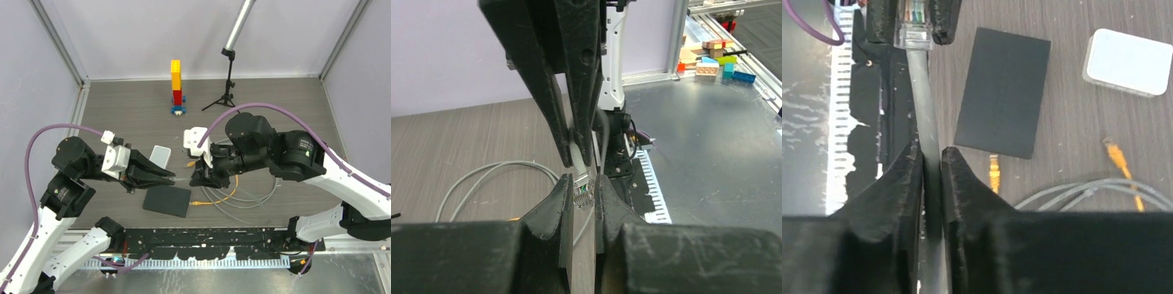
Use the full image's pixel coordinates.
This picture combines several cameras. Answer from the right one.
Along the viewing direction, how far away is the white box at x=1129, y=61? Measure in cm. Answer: 49.3 cm
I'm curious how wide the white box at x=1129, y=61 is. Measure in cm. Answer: 7.6 cm
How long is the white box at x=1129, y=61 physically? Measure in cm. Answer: 10.9 cm
